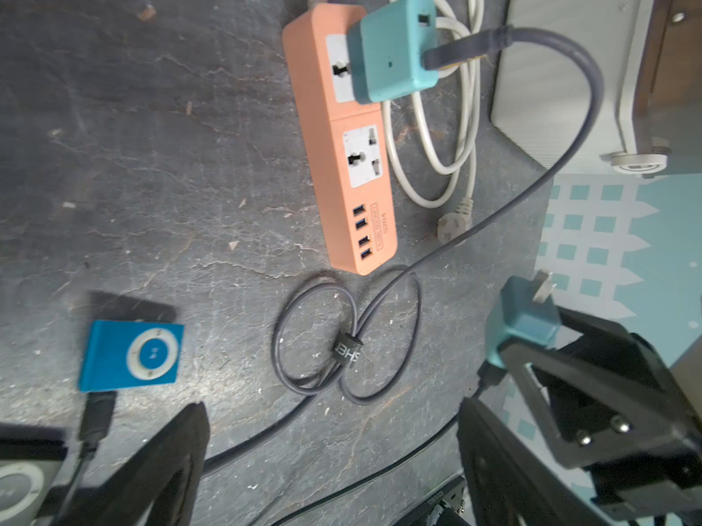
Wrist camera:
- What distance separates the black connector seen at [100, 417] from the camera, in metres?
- 0.130 m.
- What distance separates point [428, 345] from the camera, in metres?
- 0.369 m.
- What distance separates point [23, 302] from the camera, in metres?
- 0.113 m.
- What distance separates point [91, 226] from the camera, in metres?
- 0.125 m.
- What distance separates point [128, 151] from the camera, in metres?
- 0.130 m.
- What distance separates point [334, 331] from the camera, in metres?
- 0.250 m.
